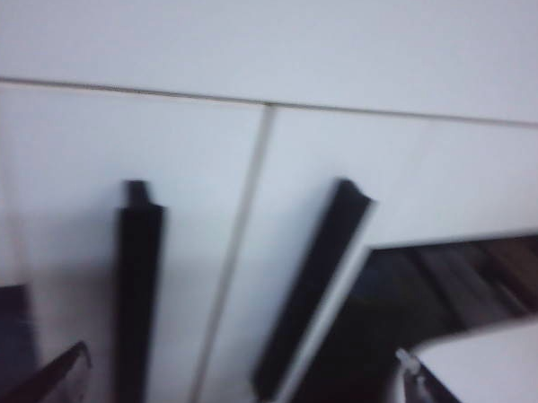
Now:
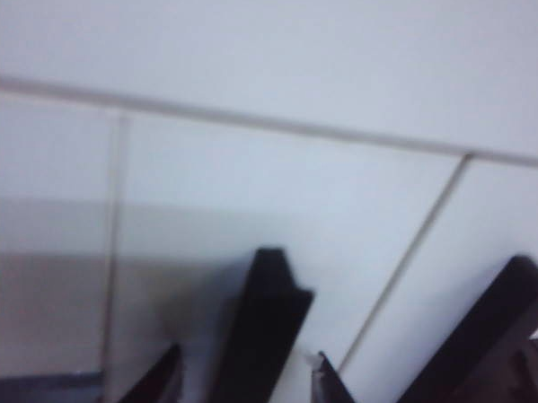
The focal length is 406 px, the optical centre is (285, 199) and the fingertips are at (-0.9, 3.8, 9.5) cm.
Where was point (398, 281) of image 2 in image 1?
[251, 202]
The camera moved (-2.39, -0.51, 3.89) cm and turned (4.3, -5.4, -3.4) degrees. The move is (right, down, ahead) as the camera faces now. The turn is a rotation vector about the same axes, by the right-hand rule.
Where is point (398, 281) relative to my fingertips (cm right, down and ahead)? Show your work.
Same point in image 1: (251, 202)
Lens distortion: small
Without the rotation = (251, 202) rotated by (-4.3, 5.4, 3.4) degrees = (288, 232)
Parallax in x = 288 − 398 = -110 px
Pixels from centre = 288 − 285 = 3 px
Depth = (focal length × move right − pixels from centre × move ahead) ÷ parallax = (406 × (-2.39) − 3 × 3.89) ÷ (-110) = (-970.34 − 11.67) ÷ (-110) = -982.01 ÷ (-110) = 8.9 cm
Right of the camera = (x − centre x) × depth ÷ focal length = (398 − 285) × 8.9 ÷ 406 = 2.5 cm
Down from the camera = (y − centre y) × depth ÷ focal length = (281 − 199) × 8.9 ÷ 406 = 1.8 cm
Offset = (right, down, depth) − fingertips = (2.5, 1.8, 8.9) − (-0.9, 3.8, 9.5) = (3.4, -2.0, -0.6) cm
Would closing now pinch that exact spot? no
